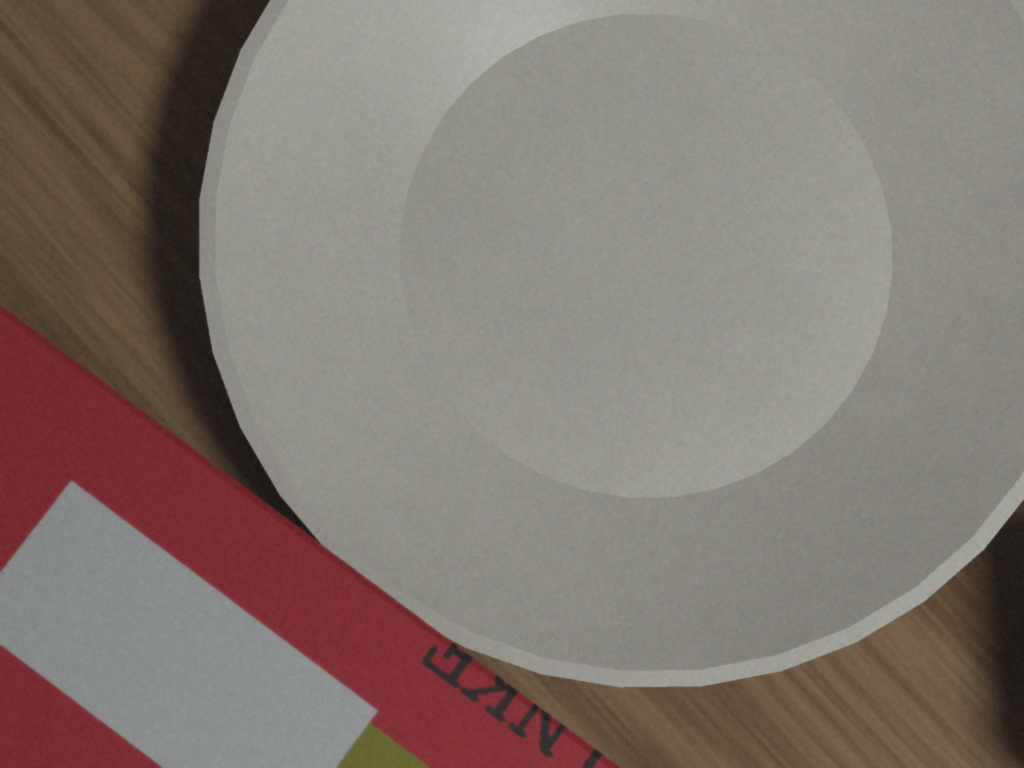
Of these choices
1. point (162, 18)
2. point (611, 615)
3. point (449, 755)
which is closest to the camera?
point (449, 755)

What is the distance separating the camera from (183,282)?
1.785 ft

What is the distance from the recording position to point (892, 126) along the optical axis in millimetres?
543

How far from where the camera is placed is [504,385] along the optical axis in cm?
53.8

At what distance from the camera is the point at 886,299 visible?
1.773 ft

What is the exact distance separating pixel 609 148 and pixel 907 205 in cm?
5.8

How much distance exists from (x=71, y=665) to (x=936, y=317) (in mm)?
261

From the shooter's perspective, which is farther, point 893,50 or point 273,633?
point 893,50

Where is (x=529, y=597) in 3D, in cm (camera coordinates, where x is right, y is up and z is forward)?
(0.3, -3.9, 51.8)

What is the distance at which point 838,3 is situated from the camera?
54.2cm

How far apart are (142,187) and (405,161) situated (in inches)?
2.03

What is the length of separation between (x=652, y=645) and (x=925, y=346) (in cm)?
7.9

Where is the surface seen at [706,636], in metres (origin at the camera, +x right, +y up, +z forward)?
(0.036, -0.046, 0.515)

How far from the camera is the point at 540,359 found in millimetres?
538

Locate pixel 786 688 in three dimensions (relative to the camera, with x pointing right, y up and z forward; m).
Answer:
(0.052, -0.058, 0.534)

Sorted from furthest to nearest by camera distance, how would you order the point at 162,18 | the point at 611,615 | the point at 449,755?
the point at 162,18
the point at 611,615
the point at 449,755

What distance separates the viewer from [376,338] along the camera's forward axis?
0.535 m

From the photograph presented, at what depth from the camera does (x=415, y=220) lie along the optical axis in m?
0.542

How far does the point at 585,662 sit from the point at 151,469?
205mm

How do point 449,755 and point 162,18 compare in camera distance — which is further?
point 162,18

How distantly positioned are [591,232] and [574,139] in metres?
0.019

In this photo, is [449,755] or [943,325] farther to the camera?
[943,325]

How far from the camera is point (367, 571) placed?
512 millimetres
